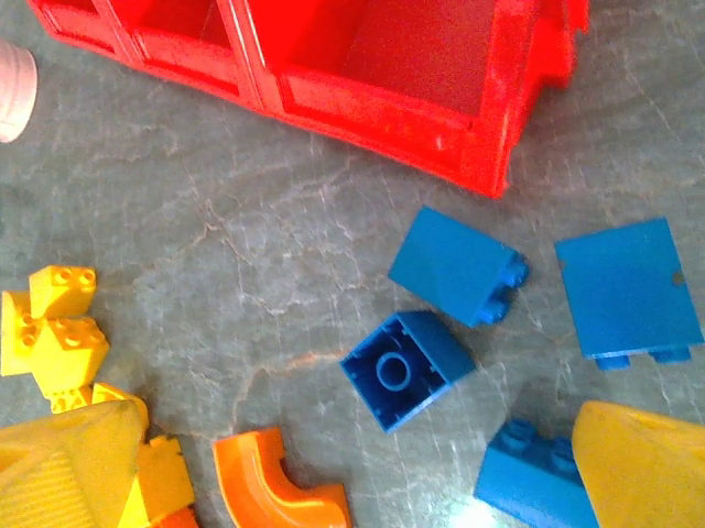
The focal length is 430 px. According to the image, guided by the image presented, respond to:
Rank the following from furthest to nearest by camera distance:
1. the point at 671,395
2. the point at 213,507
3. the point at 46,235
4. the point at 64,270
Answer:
the point at 46,235
the point at 64,270
the point at 213,507
the point at 671,395

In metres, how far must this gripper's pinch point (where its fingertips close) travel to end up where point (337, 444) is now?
0.131

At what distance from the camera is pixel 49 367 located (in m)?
0.290

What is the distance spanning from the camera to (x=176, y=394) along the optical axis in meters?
0.270

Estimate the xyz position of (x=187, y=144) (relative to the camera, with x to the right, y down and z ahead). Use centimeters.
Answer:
(-11.2, -7.7, 28.4)

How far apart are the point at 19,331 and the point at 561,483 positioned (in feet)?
1.198

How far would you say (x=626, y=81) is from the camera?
6.40 inches

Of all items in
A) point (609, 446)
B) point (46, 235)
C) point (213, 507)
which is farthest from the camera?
point (46, 235)

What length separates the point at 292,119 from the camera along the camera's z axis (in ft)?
0.656

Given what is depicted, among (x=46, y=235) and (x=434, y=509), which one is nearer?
(x=434, y=509)

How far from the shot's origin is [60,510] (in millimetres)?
69

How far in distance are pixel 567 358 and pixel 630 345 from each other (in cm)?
3.8

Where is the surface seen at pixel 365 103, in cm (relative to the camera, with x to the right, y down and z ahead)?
(0.3, -6.1, 16.8)

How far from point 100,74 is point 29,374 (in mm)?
257

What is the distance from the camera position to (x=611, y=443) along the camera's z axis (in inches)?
3.17

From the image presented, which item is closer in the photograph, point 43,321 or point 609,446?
point 609,446

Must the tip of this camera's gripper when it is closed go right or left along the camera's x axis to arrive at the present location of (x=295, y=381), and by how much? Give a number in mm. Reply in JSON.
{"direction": "left", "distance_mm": 33}

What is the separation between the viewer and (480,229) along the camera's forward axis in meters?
0.185

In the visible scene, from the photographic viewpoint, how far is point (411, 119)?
6.23 inches

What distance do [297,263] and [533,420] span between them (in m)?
0.134

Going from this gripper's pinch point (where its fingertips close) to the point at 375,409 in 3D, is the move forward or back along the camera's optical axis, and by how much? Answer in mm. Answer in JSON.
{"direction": "forward", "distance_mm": 64}

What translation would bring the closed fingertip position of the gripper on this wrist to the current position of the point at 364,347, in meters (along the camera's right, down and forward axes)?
(0.002, -0.002, 0.070)

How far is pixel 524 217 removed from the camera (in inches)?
6.97

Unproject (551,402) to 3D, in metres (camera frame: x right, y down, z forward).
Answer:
(0.076, 0.055, 0.167)

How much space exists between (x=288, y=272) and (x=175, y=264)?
93 mm

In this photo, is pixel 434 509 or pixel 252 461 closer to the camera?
pixel 434 509

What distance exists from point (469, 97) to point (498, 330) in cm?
10.2
